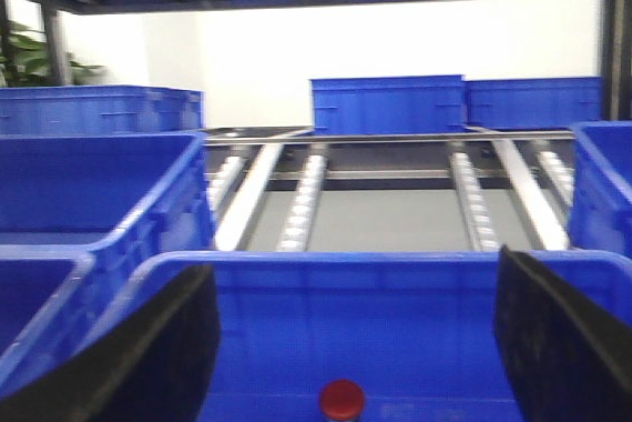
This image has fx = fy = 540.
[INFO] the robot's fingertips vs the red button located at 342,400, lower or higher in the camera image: Higher.
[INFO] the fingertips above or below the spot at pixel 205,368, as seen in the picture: Above.
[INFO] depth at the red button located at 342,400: 44.1 cm.
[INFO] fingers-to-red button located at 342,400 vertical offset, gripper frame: Down by 27.3 cm.
